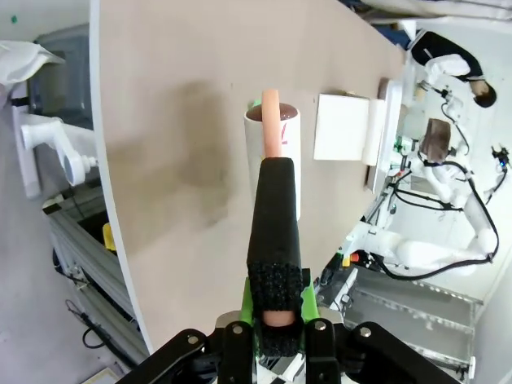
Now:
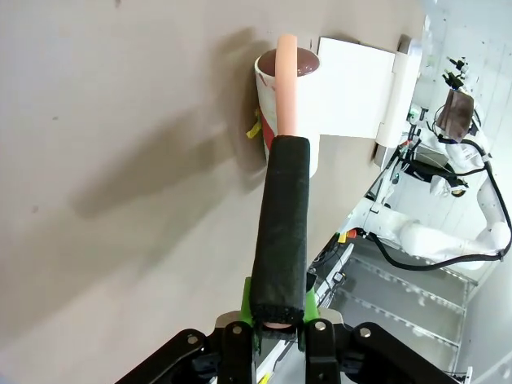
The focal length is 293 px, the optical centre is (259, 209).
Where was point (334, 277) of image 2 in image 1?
[342, 299]
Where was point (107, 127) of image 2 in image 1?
[222, 145]
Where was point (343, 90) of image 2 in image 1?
[335, 128]
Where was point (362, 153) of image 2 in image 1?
[355, 180]
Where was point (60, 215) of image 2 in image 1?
[198, 188]
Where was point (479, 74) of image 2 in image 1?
[464, 100]
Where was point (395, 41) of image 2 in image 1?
[375, 84]
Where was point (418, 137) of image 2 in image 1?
[410, 167]
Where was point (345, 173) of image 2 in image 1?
[342, 193]
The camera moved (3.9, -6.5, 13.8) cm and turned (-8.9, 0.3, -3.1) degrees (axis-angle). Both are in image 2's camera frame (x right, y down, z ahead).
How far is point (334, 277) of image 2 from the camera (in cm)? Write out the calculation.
Same point in image 1: (342, 299)
Lens distortion: too large to triangulate
Depth by eye ≈ 127.3 cm
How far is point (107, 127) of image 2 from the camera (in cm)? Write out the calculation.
Same point in image 1: (222, 145)
Lens distortion: too large to triangulate
Depth by eye ≈ 12.1 cm
